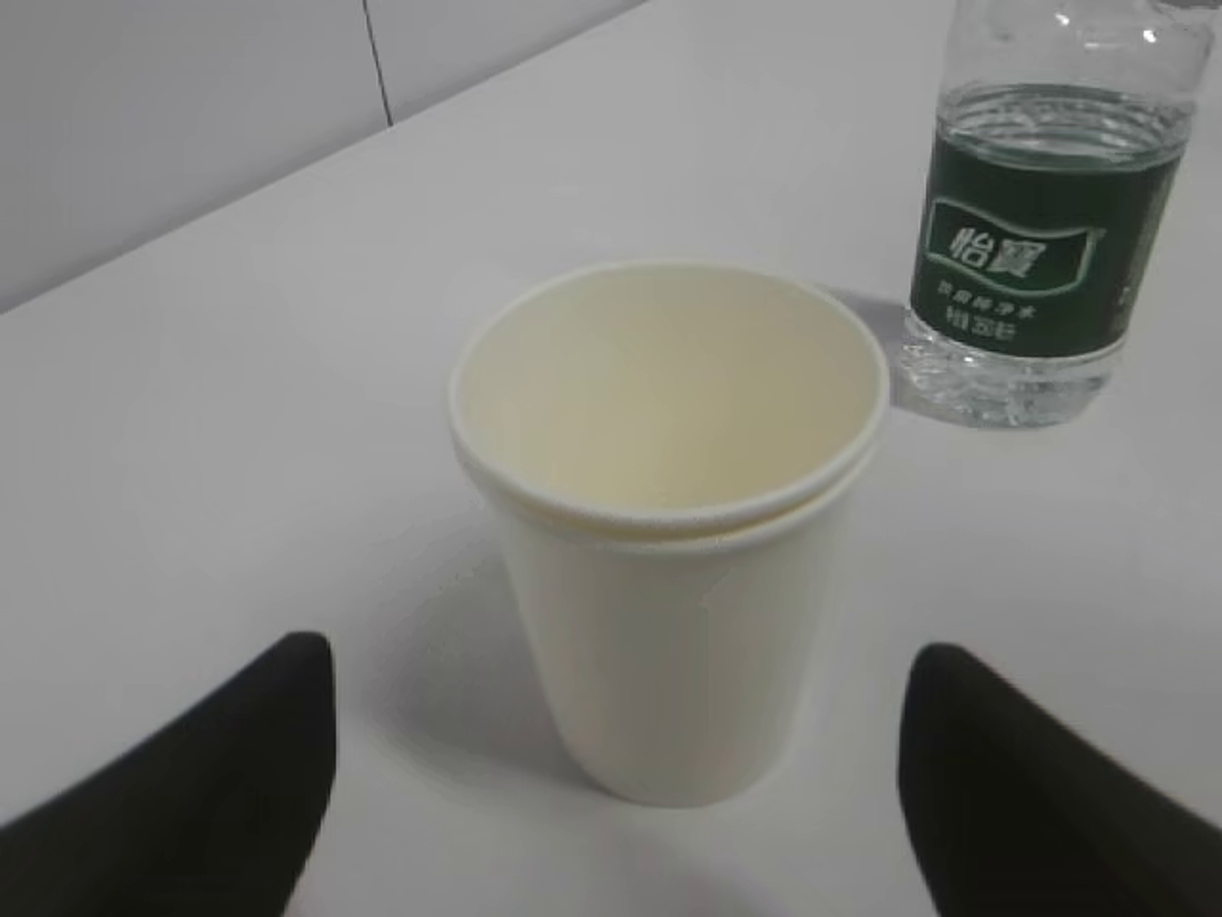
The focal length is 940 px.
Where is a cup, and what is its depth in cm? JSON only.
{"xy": [669, 524], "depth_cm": 12.8}
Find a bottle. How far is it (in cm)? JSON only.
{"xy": [1041, 222], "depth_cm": 23.9}
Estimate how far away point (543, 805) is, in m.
0.192
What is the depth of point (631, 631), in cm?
14.6
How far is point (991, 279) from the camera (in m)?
0.253
